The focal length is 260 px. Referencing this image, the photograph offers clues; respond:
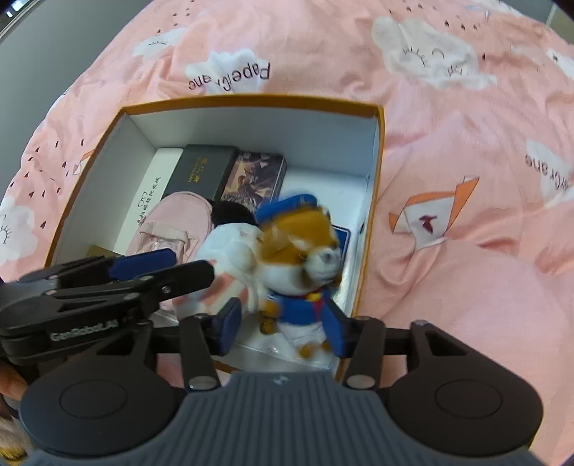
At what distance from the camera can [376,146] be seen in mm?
193

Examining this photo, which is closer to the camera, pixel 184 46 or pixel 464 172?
pixel 464 172

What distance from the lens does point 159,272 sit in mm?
146

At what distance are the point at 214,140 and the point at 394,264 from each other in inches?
9.36

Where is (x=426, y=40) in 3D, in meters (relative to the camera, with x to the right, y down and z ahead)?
(0.239, -0.333, 0.303)

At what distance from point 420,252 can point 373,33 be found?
336 millimetres

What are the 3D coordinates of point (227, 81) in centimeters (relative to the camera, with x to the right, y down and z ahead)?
(-7.8, -23.0, 33.4)

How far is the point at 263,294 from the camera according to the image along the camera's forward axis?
19.4cm

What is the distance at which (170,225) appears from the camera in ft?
0.820

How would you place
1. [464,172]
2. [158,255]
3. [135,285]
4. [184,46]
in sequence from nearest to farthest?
[135,285]
[158,255]
[464,172]
[184,46]

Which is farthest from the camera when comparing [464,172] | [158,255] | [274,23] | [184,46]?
[184,46]

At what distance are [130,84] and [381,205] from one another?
1.503ft

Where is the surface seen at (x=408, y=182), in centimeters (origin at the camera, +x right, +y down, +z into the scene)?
(12.1, -5.6, 23.5)

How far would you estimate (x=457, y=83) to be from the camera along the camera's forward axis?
29.1 centimetres

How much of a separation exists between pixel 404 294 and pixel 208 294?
0.497 feet

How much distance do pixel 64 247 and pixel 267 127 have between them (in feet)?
0.832

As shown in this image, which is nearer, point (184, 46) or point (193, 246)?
point (193, 246)

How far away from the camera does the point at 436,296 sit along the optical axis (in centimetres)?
17.4

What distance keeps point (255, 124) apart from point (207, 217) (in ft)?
0.341

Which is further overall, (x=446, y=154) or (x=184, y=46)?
(x=184, y=46)

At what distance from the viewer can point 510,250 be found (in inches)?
8.02

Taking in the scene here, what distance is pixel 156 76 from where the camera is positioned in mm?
352

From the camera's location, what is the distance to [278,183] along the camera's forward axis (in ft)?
0.954
